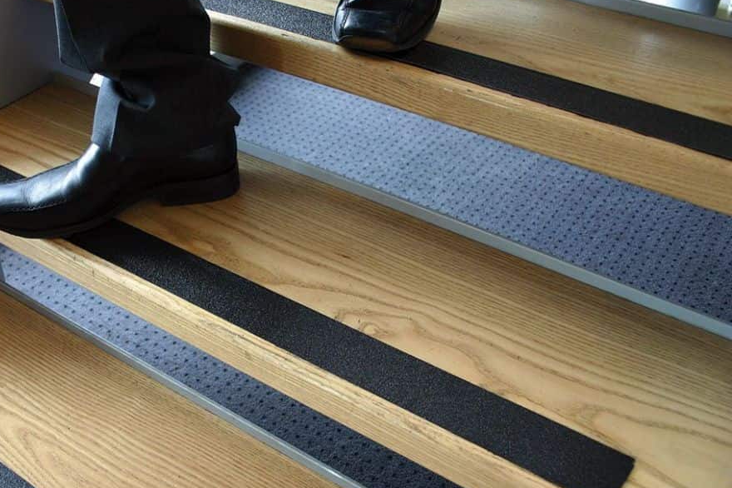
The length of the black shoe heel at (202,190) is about 0.3ft.
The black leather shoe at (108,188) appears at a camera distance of 4.7ft.
